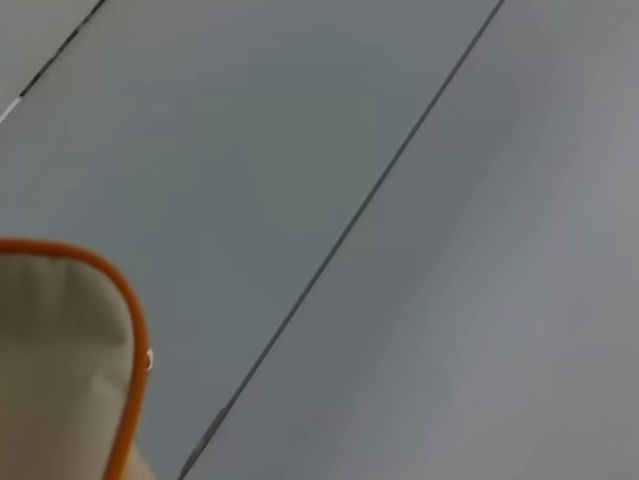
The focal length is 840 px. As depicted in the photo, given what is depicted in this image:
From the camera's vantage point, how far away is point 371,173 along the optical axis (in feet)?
2.091

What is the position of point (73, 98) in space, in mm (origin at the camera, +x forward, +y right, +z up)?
(791, -233, 134)

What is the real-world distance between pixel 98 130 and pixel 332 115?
230mm

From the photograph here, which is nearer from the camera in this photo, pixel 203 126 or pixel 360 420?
pixel 360 420

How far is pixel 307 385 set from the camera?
0.583m

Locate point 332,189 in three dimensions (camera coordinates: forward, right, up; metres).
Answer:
(0.643, 0.010, 0.039)

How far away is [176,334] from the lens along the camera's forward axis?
0.638 m

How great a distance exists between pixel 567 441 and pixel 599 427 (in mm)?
20

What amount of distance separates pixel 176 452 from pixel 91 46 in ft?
1.367

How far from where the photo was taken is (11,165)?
2.565 ft

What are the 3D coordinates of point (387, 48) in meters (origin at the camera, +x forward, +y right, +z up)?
(0.683, 0.055, 0.156)

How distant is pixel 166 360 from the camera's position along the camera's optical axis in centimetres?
63.2

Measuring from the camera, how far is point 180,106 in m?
0.739

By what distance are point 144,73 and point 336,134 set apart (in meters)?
0.217

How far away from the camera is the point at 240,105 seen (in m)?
0.715

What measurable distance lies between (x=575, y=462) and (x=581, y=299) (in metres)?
0.101

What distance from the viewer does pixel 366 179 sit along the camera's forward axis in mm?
637

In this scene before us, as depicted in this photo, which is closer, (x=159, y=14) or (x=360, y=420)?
(x=360, y=420)

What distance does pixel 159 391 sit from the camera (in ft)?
2.044

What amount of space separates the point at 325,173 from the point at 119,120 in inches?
8.74
